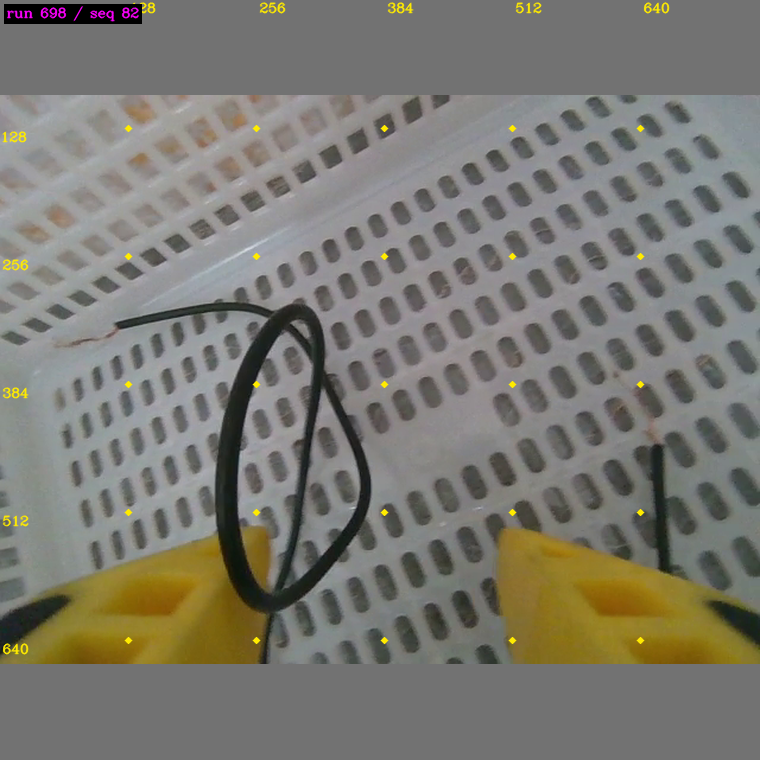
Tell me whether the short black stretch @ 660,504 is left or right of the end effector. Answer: Right
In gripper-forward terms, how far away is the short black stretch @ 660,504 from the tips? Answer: Around 3.1 centimeters
